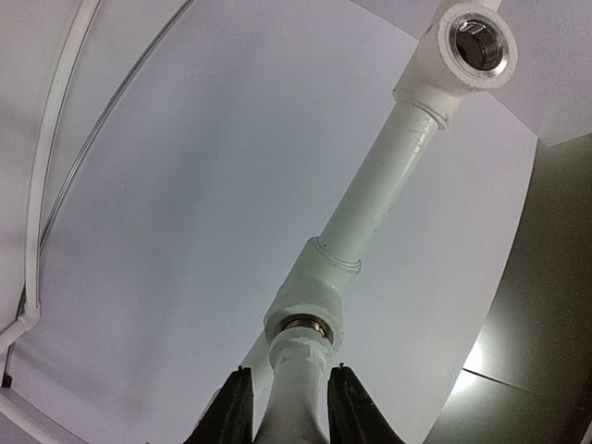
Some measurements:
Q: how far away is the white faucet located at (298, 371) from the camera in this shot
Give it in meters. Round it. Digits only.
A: 0.11
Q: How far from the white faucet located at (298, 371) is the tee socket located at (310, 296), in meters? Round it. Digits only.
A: 0.04
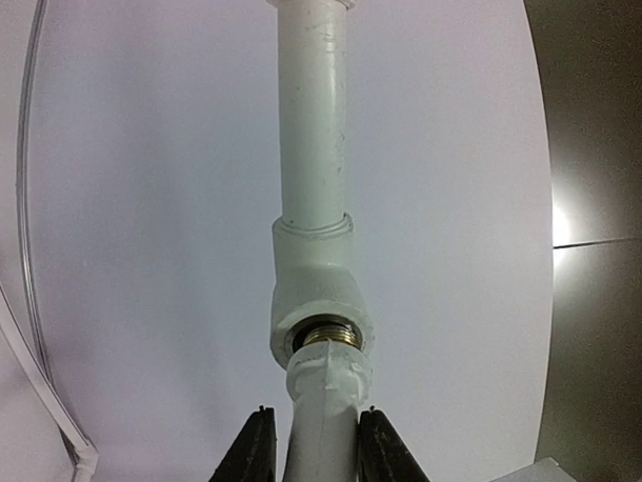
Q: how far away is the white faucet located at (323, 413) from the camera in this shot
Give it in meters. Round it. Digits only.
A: 0.09
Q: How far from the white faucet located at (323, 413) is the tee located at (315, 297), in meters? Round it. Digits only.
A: 0.04
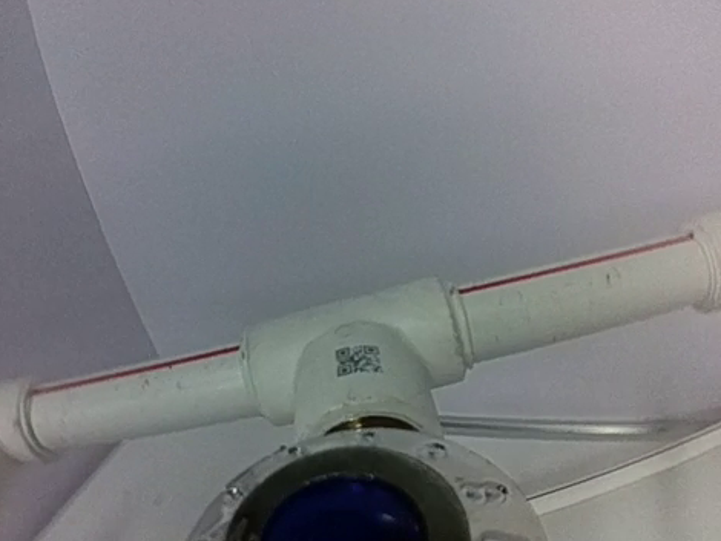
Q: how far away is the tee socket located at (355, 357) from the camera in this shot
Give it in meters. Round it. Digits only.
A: 0.14
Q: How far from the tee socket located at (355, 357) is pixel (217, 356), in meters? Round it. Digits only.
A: 0.05
